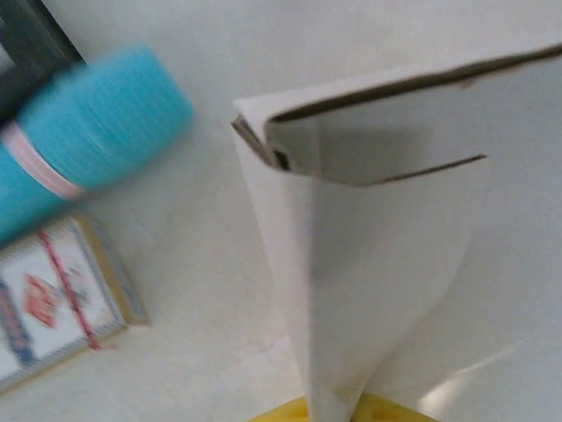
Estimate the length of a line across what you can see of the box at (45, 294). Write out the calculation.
Actual size ≈ 5.7 cm
Edges: (20, 239), (73, 353)
Size in the image = √((73 − 20)² + (353 − 239)²) = 126 px
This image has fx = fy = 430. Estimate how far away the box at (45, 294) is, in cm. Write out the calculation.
Depth = focal length × actual size / size in the image = 430 × 5.7 / 126 = 19.5 cm
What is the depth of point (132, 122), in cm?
17.7
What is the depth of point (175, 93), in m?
0.182
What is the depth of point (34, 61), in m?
0.175
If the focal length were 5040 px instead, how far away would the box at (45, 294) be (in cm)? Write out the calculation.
Depth = focal length × actual size / size in the image = 5040 × 5.7 / 126 = 228.0 cm
